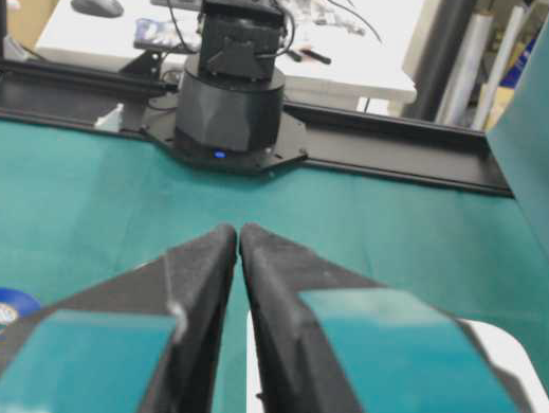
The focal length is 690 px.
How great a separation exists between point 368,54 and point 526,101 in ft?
2.22

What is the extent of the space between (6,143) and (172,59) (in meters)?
0.41

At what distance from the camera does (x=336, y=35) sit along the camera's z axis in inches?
64.24

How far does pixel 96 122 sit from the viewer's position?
0.86 metres

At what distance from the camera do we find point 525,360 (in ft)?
1.74

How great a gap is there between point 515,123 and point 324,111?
26.1 centimetres

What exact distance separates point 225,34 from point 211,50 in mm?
26

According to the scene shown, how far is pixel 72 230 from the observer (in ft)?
2.13

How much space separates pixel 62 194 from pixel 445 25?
76.79 inches

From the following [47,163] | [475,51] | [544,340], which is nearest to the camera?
[544,340]

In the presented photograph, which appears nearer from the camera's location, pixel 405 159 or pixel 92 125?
pixel 92 125

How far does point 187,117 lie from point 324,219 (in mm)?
210

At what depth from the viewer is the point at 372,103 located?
1425mm

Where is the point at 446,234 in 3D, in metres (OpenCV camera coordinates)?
(0.193, 0.031, 0.773)

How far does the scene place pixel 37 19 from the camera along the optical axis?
243.3cm

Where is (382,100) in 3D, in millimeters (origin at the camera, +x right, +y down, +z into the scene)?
(218, -215, 1402)

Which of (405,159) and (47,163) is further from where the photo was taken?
(405,159)

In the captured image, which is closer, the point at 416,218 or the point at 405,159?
the point at 416,218

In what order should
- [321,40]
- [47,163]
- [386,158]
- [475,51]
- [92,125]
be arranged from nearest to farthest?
1. [47,163]
2. [92,125]
3. [386,158]
4. [321,40]
5. [475,51]

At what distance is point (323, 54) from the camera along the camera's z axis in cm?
148.2

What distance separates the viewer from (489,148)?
1.02 metres

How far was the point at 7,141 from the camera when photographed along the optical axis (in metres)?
0.78

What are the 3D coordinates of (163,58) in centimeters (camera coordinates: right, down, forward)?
(-17.3, -23.0, 107.0)
